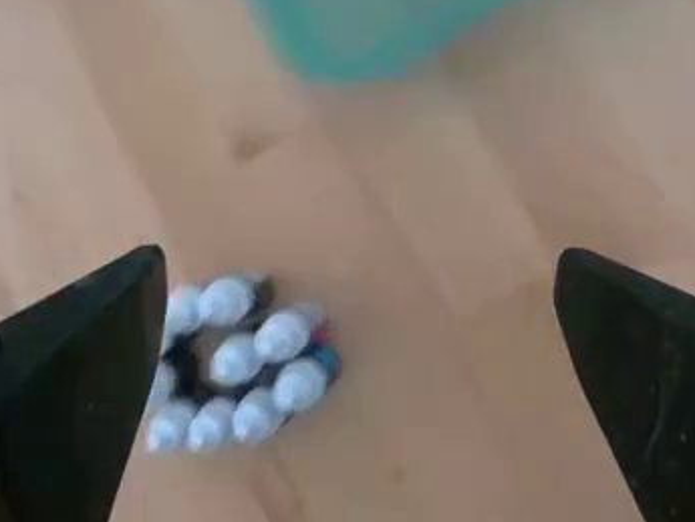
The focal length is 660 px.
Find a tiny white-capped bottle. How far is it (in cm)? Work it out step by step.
Position in the image: (170, 426)
Edges: (160, 452), (179, 399)
Span in pixels = √((179 - 160)² + (452 - 399)²) = 56 px
True span ≈ 2.1 cm
Depth = focal length × true span / span in pixels = 660 × 2.1 / 56 = 24.8 cm
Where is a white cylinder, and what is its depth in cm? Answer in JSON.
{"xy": [285, 331], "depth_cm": 24.0}
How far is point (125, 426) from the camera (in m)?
0.09
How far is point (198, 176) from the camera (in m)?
0.29
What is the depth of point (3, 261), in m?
0.32
